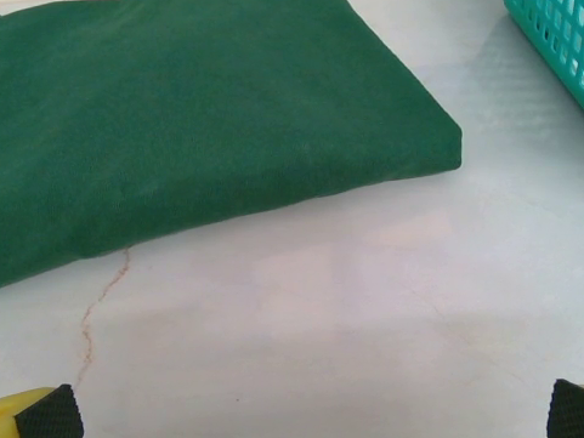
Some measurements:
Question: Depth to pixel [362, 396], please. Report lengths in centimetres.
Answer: 15.4 centimetres

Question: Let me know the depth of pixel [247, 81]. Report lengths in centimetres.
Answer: 23.0 centimetres

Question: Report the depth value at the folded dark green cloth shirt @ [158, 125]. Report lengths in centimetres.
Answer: 21.2 centimetres

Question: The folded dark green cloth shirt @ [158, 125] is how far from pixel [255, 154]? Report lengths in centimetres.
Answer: 4.8 centimetres

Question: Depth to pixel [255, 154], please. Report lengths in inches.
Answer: 7.8 inches

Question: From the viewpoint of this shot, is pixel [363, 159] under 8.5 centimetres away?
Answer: No

